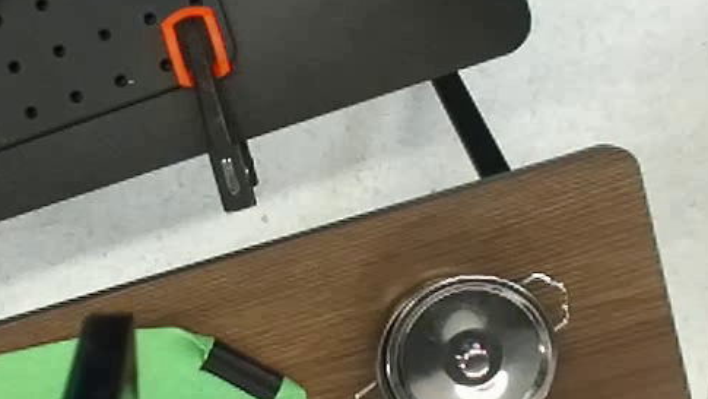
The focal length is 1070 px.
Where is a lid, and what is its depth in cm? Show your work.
Location: (466, 347)
Endpoints: (380, 358), (553, 358)
Span in pixels = 553 - 380 = 173 px
Real span ≈ 10.1 cm
Distance = focal length * real span / span in pixels = 1070 * 10.1 / 173 = 62.5 cm
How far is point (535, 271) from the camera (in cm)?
64.0
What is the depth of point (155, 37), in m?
0.579
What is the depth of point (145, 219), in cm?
130.0
